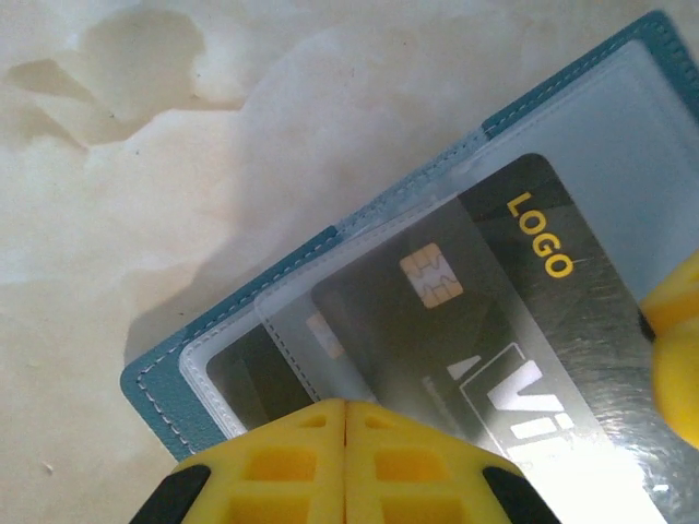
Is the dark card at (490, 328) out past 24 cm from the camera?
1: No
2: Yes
1
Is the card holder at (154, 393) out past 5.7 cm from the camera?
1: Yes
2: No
1
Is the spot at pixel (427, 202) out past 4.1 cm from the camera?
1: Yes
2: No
1
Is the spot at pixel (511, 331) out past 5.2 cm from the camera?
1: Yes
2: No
1
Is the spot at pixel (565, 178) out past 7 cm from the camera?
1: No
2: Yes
2
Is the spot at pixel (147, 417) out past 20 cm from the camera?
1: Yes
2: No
2
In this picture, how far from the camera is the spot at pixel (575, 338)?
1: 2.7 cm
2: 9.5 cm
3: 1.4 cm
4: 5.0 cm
2
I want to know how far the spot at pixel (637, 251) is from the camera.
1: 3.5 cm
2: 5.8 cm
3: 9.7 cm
3
